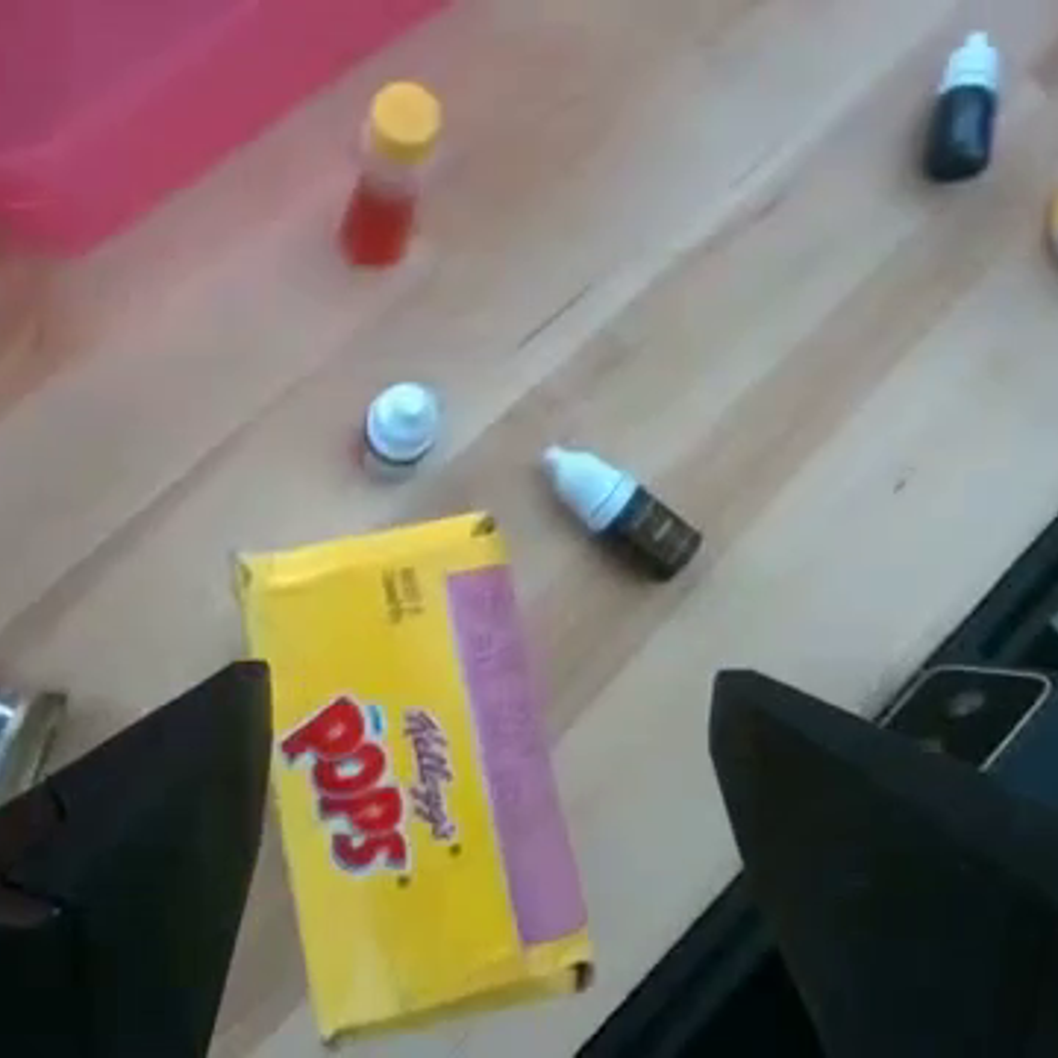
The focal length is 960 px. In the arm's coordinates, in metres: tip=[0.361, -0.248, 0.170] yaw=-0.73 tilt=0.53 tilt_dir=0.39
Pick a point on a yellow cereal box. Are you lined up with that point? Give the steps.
Yellow cereal box: at (436, 883)
Where the gripper would land: (433, 694)
Gap right in the picture ≈ 0.000 m
Gap up in the picture ≈ -0.025 m
Picture right, in the arm's axes = (cos(yaw), sin(yaw)) = (cos(-0.73), sin(-0.73)) = (0.745, -0.667)
Picture up, in the arm's axes = (-sin(yaw), cos(yaw)) = (0.667, 0.745)
Move = gap right · picture right + gap up · picture up = 0.000 · (0.745, -0.667) + (-0.025) · (0.667, 0.745) = (-0.017, -0.019) m
Goal = tip + move = (0.361, -0.248) + (-0.017, -0.019) = (0.344, -0.267) m
Distance to move = √((-0.017)² + (-0.019)²) = 0.025 m
Lined up (within 0.02 m)? 0.025 ≥ 0.02, so no
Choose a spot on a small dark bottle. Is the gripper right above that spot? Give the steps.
Small dark bottle: at (959, 148)
Where the gripper would land: (433, 694)
Gap right in the picture ≈ 0.196 m
Gap up in the picture ≈ 0.161 m
Picture right, in the arm's axes = (cos(yaw), sin(yaw)) = (cos(-0.73), sin(-0.73)) = (0.745, -0.667)
Picture up, in the arm's axes = (-sin(yaw), cos(yaw)) = (0.667, 0.745)
Move = gap right · picture right + gap up · picture up = 0.196 · (0.745, -0.667) + 0.161 · (0.667, 0.745) = (0.253, -0.011) m
Goal = tip + move = (0.361, -0.248) + (0.253, -0.011) = (0.614, -0.259) m
Distance to move = √(0.253² + (-0.011)²) = 0.253 m
Lined up (within 0.02 m)? 0.253 ≥ 0.02, so no
